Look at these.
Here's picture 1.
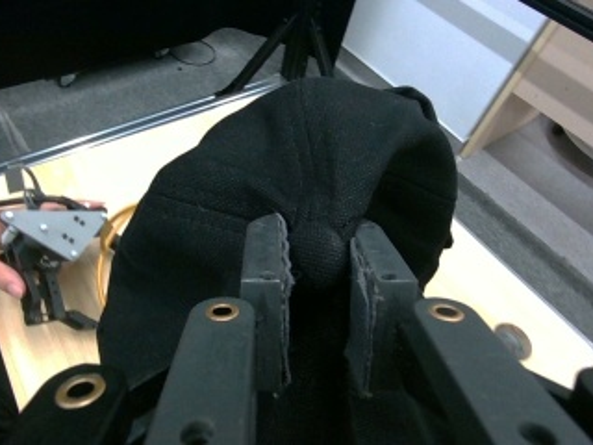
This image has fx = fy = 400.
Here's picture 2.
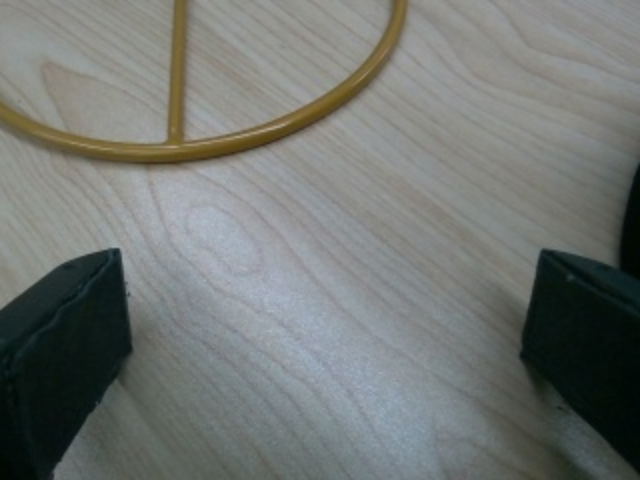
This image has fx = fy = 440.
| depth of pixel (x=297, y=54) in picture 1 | 5 feet |
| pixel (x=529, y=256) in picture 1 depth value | 5 feet |
